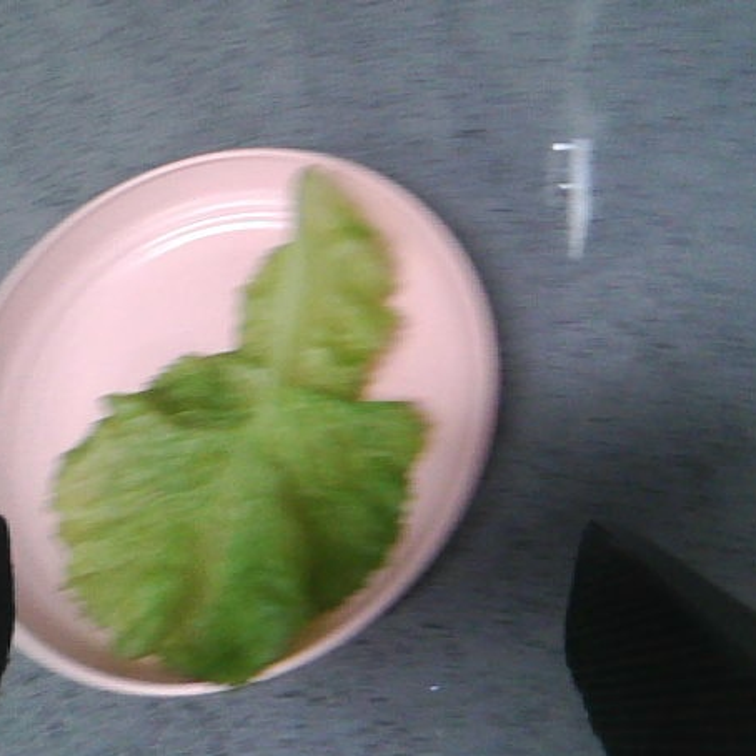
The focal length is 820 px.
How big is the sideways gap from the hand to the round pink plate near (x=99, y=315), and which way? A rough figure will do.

79 mm to the left.

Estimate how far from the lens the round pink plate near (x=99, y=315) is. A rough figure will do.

338 mm.

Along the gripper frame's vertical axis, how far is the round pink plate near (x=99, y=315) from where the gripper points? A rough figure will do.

27 mm down.

